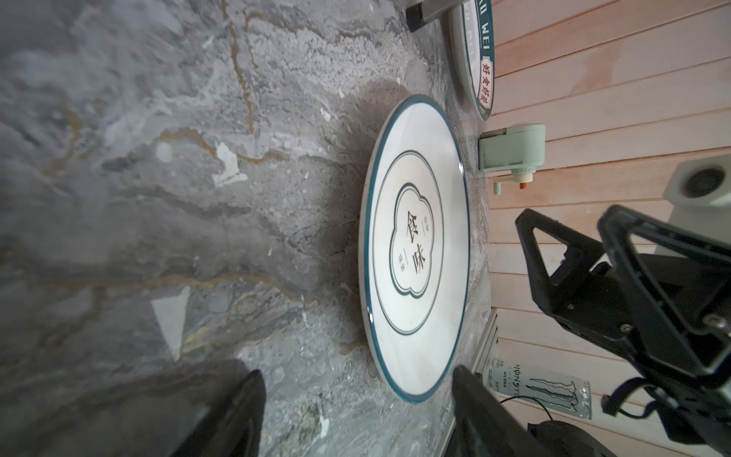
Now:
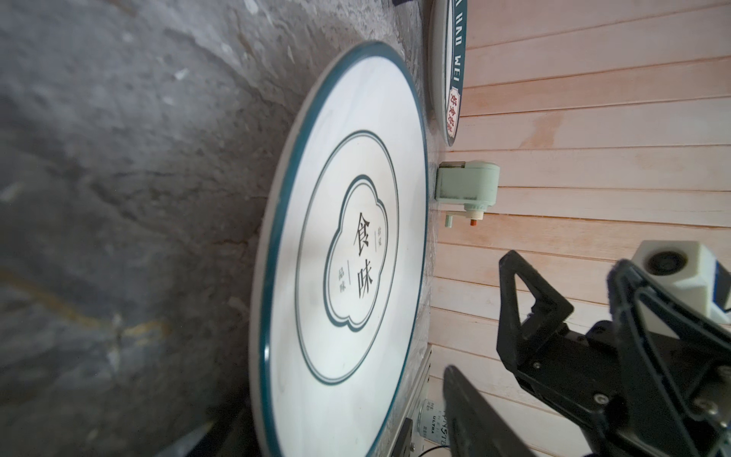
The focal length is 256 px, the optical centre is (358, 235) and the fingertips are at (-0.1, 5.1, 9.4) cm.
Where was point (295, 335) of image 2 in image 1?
[378, 304]
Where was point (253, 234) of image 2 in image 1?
[346, 245]
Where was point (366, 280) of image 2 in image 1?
[419, 259]
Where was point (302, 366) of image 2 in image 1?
[386, 323]
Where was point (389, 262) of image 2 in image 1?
[438, 241]
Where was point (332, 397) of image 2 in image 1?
[408, 343]
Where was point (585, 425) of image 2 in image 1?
[620, 353]
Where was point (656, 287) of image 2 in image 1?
[653, 222]
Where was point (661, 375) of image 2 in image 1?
[661, 302]
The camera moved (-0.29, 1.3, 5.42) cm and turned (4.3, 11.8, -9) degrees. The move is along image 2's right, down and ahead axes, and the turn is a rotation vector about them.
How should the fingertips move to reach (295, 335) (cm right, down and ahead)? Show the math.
Same point in image 1: (378, 304)
Lens distortion: small
With the camera's turn undone = (378, 304) rotated by (-4.3, -11.8, 9) degrees = (312, 324)
Parallax in x = 312 - 295 = 17 px
Pixels from centre = 312 - 358 = -46 px
Depth = (focal length * move right - pixels from centre * move ahead) / parallax = (256 * (-0.29) - (-46) * 5.42) / 17 = (-74.24 - (-249.32)) / 17 = 175.08 / 17 = 10.3 cm
Right of the camera: about -2.5 cm
Down from the camera: about 3.7 cm
From the fingertips = (right, down, depth) - fingertips = (-2.5, 3.7, 10.3) - (-0.1, 5.1, 9.4) = (-2.4, -1.4, 0.9) cm
Between the fingers? maybe
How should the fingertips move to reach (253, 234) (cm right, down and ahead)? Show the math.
Same point in image 1: (346, 245)
Lens distortion: small
With the camera's turn undone = (346, 245) rotated by (-4.3, -11.8, 9) degrees = (289, 259)
Parallax in x = 289 - 253 = 36 px
Pixels from centre = 289 - 358 = -69 px
Depth = (focal length * move right - pixels from centre * move ahead) / parallax = (256 * (-0.29) - (-69) * 5.42) / 36 = (-74.24 - (-373.98)) / 36 = 299.74 / 36 = 8.3 cm
Right of the camera = (x - centre x) * depth / focal length = (253 - 358) * 8.3 / 256 = -3.4 cm
Down from the camera = (y - centre y) * depth / focal length = (234 - 235) * 8.3 / 256 = 0.0 cm
From the fingertips = (right, down, depth) - fingertips = (-3.4, 0.0, 8.3) - (-0.1, 5.1, 9.4) = (-3.3, -5.1, -1.1) cm
Between the fingers? no
